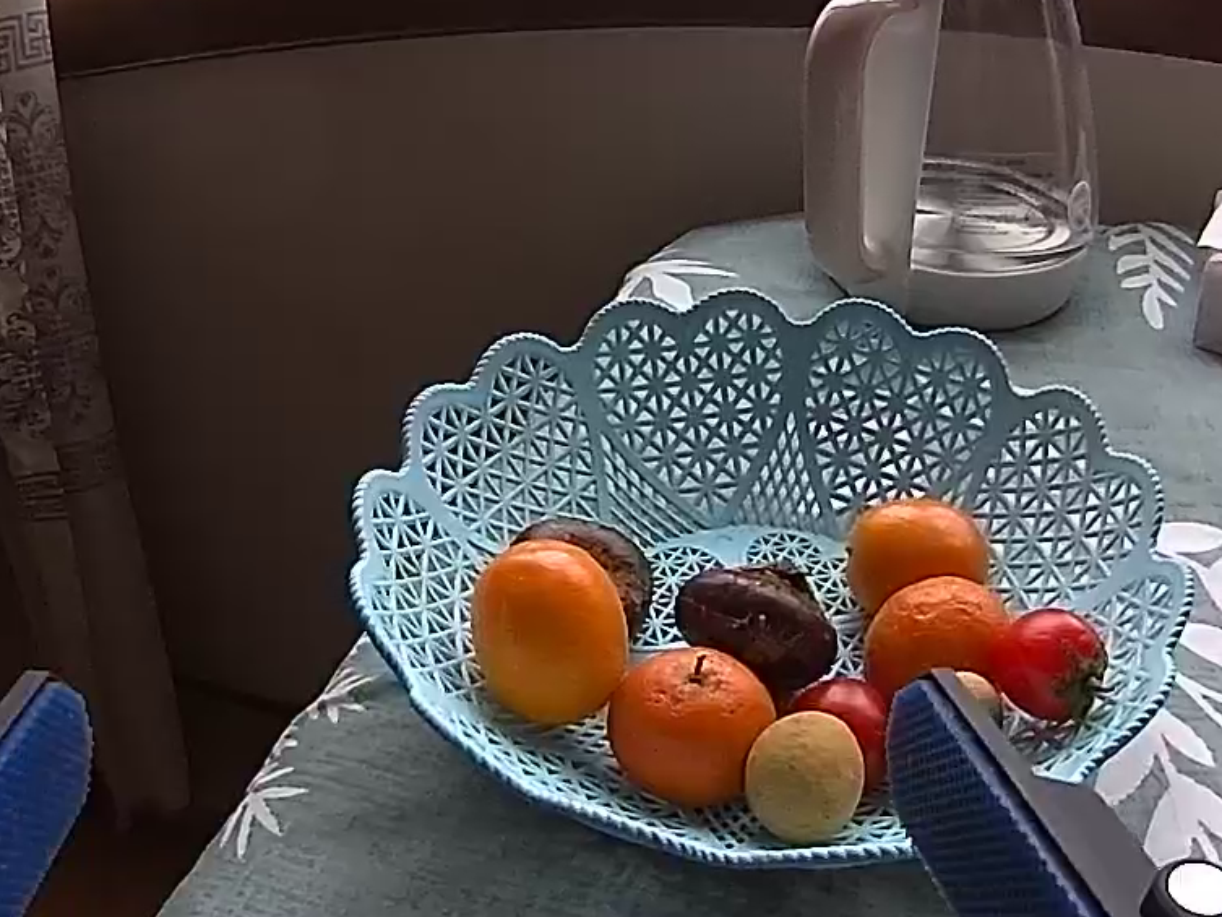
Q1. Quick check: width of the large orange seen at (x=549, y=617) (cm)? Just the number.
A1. 3.6

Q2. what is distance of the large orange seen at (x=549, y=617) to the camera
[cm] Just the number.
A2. 22.6

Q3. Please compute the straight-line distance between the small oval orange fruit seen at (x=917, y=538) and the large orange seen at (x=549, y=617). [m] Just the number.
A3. 0.107

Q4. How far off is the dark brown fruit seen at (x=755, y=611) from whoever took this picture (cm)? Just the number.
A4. 23.1

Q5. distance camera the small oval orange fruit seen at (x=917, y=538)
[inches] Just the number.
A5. 9.9

